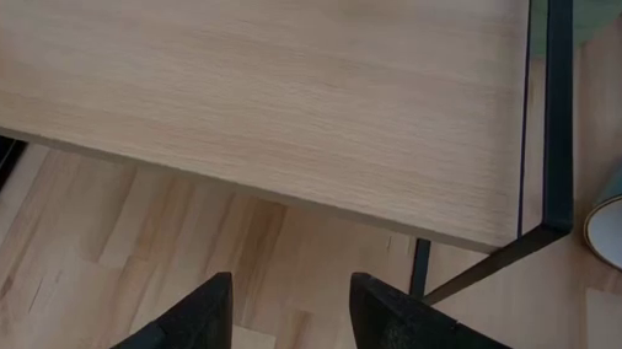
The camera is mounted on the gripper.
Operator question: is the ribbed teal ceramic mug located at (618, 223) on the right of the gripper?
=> yes
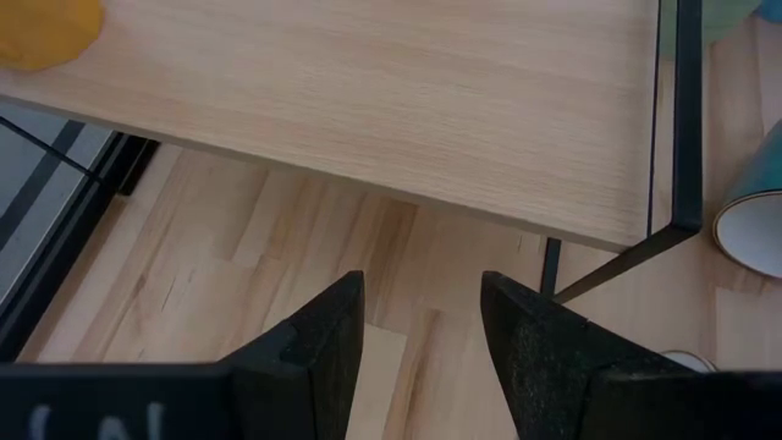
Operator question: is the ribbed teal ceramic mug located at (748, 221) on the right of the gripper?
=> yes
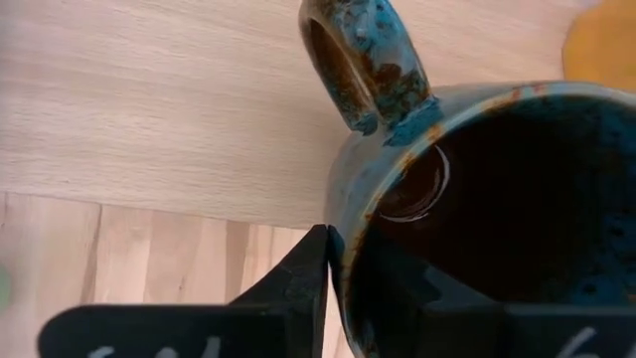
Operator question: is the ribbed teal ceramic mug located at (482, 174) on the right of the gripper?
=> yes
